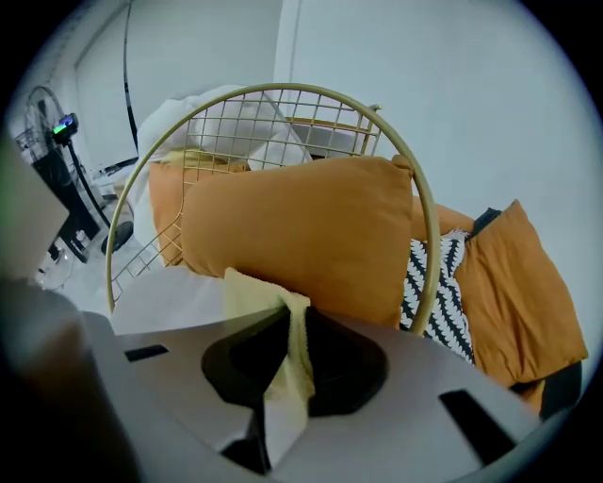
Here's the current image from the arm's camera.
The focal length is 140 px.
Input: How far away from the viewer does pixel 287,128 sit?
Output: about 34.5 cm
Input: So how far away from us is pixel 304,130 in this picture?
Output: about 78.9 cm
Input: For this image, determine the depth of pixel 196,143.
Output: about 36.2 cm
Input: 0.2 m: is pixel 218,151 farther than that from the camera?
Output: yep
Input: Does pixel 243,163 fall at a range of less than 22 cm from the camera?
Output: nope
